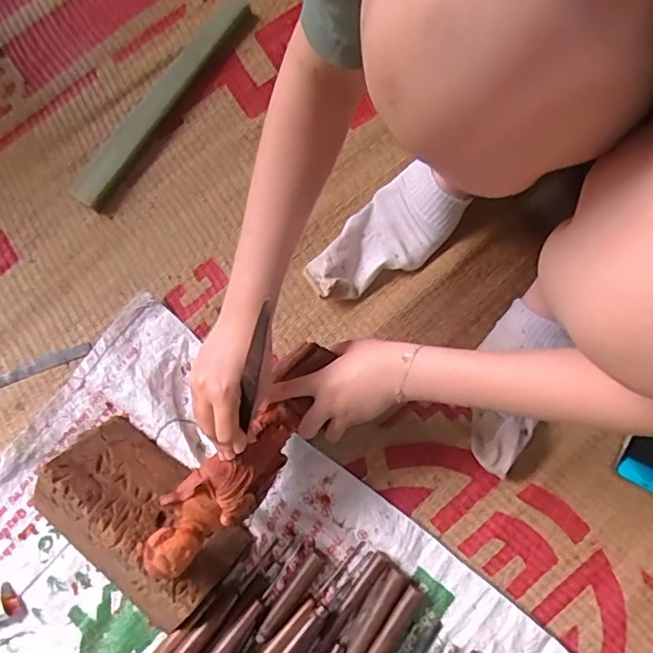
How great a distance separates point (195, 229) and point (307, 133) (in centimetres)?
28.3

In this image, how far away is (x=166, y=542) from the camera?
50.3 centimetres

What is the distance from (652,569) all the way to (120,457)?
23.19 inches

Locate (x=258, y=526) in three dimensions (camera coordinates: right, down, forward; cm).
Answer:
(-7.5, 22.0, 59.8)

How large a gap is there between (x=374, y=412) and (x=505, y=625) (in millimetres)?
287

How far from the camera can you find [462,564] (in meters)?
0.589

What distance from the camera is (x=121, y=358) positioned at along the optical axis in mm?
619

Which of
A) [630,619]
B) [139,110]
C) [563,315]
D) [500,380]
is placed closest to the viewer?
[563,315]

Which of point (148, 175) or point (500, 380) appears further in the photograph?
point (148, 175)

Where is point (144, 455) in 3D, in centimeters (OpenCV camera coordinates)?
(-20.1, 14.2, 60.1)

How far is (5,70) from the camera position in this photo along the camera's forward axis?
691 mm

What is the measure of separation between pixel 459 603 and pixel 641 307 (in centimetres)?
48.4

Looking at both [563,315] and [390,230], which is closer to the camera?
[563,315]

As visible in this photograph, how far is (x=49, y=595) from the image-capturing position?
584 millimetres

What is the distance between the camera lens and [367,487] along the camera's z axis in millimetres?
610

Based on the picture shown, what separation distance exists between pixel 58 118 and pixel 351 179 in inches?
15.07

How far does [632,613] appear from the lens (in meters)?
0.583

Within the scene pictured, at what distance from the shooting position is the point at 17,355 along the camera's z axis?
2.090 feet

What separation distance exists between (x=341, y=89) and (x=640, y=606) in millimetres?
603

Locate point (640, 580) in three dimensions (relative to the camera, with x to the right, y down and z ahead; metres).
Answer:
(0.338, 0.274, 0.587)

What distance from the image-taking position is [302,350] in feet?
1.870

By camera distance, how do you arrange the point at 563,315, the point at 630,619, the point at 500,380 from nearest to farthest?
the point at 563,315 → the point at 500,380 → the point at 630,619

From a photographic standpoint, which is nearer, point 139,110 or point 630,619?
point 630,619
